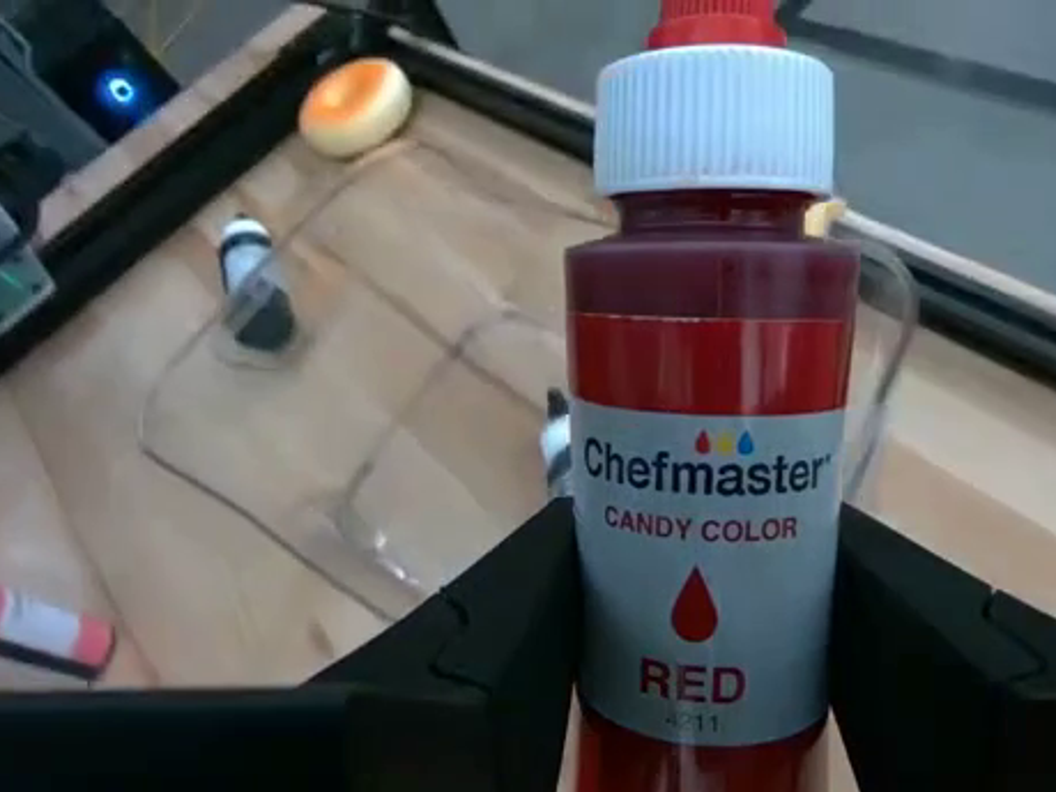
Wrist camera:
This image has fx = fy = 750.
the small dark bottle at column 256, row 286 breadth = 0.03 m
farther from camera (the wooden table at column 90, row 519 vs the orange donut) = the orange donut
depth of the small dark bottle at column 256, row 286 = 0.43 m
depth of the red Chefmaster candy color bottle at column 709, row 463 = 0.08 m
